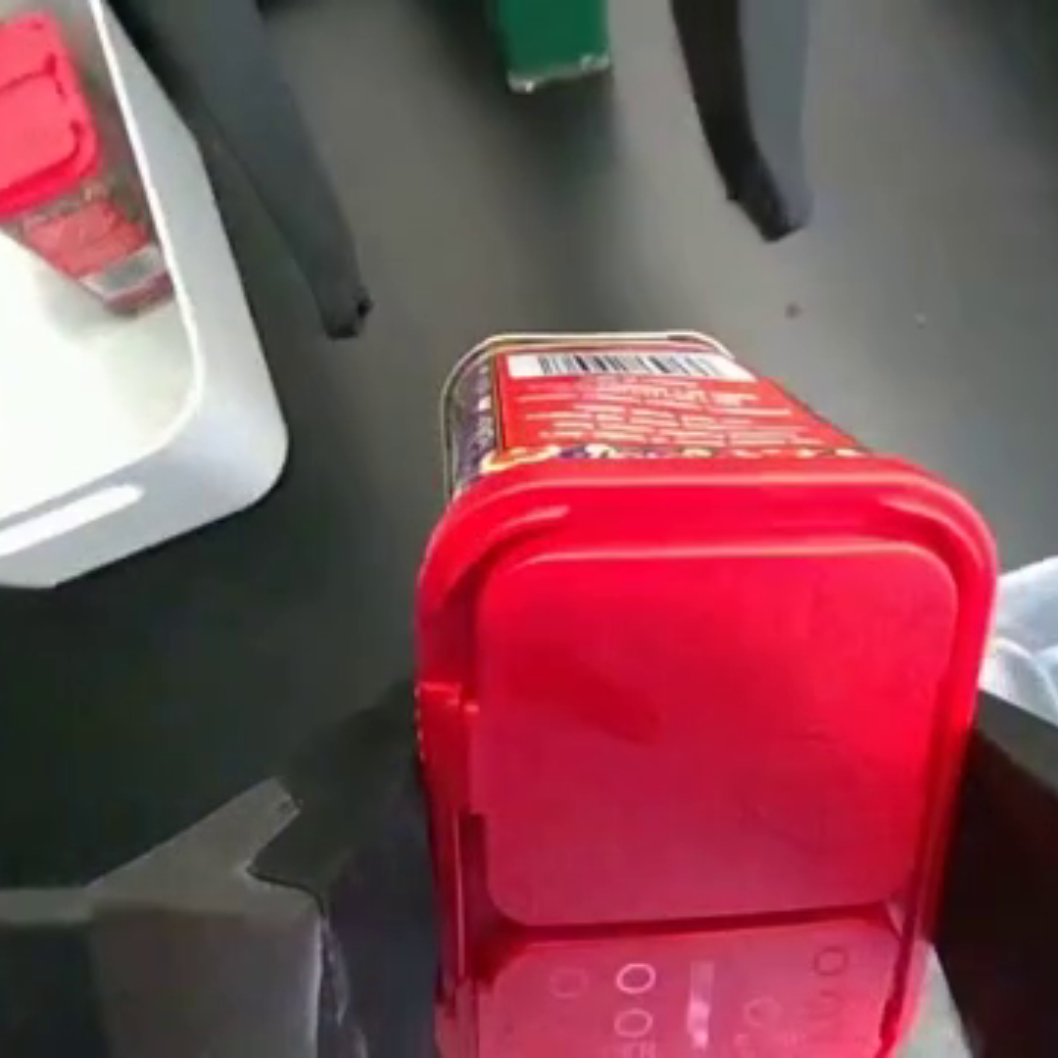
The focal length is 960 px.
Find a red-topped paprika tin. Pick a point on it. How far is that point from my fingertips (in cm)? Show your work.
Where the fingertips would meet: pixel (677, 698), depth ~ 10.9 cm
Red-topped paprika tin: pixel (706, 586), depth ~ 7.3 cm
Forward = object depth - fingertip depth = 7.3 - 10.9 = -3.6 cm
Right of the fingertips ~ -0.1 cm
Down from the fingertips ~ -1.5 cm
Total distance = sqrt(forward**2 + right**2 + down**2) = sqrt((-3.6)**2 + (-0.1)**2 + (-1.5)**2) = 3.9 cm
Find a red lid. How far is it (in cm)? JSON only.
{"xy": [1, 86], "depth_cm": 30.5}
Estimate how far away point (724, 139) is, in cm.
13.0
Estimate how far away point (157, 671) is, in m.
0.347
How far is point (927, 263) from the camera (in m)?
0.345
